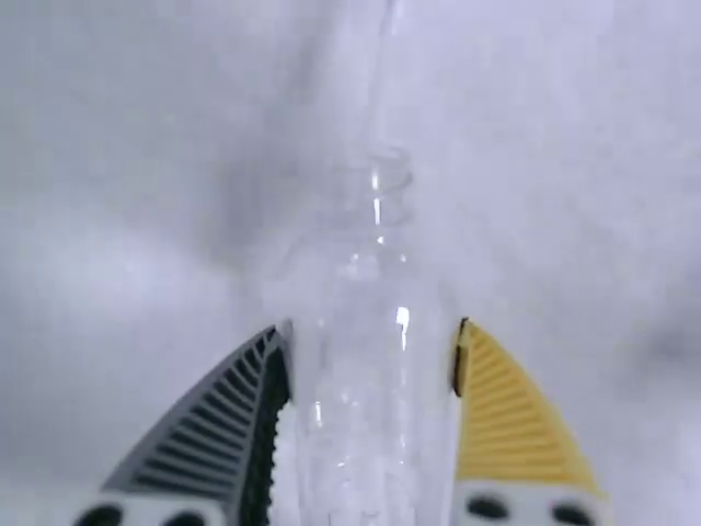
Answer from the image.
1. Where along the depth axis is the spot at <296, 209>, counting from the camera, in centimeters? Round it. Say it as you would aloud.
thirteen centimetres
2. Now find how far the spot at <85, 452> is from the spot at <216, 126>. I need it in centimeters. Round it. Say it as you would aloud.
eleven centimetres
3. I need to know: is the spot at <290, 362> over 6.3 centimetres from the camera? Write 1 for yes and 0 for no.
1
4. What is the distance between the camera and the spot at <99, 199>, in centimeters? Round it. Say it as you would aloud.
thirteen centimetres
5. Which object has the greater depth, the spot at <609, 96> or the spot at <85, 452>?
the spot at <85, 452>
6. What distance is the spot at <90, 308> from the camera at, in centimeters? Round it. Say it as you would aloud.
fourteen centimetres
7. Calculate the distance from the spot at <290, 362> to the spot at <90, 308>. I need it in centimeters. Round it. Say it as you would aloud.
six centimetres
